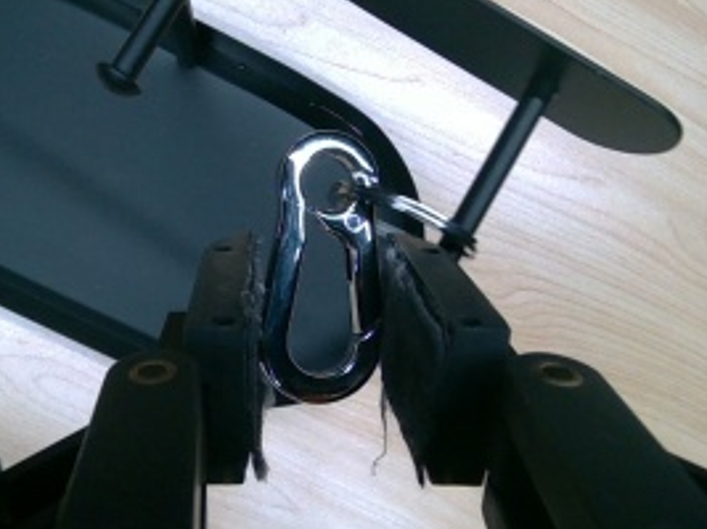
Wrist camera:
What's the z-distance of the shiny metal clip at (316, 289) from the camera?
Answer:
29.6 cm
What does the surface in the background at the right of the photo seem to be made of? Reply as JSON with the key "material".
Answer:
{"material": "wood or wood-effect laminate"}
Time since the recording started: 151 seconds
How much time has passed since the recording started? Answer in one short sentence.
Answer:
151 seconds have passed since the recording started.
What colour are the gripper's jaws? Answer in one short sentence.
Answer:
The gripper's jaws are black.
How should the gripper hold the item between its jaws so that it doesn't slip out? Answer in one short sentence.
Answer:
Keep a firm, even grip on both sides of its smooth frame.
